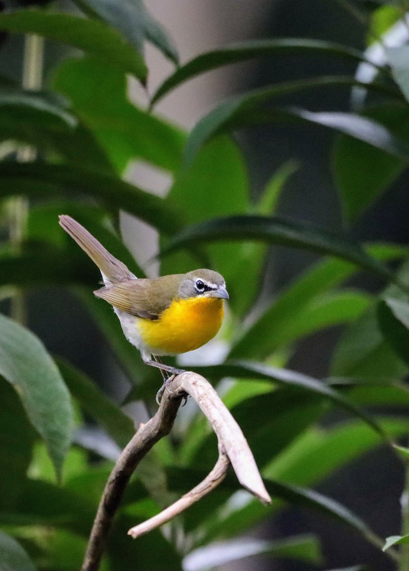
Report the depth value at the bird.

The bird sits about 91.7 cm away.

